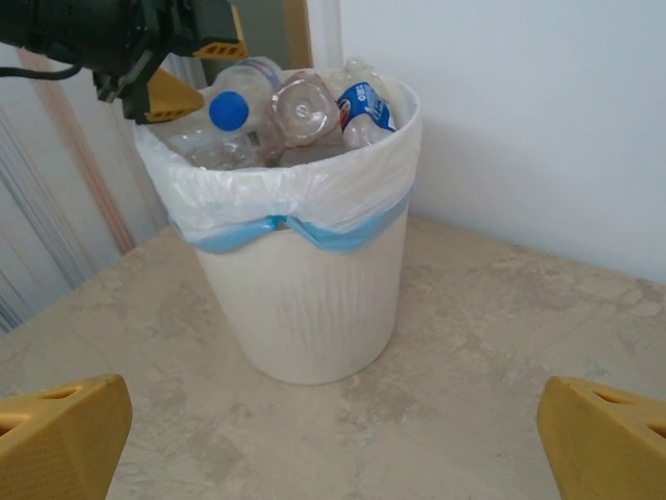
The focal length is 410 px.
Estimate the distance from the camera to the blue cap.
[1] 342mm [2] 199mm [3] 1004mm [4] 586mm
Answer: 1
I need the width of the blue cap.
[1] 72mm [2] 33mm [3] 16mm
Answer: 2
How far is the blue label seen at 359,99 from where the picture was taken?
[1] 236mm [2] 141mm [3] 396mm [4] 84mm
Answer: 3
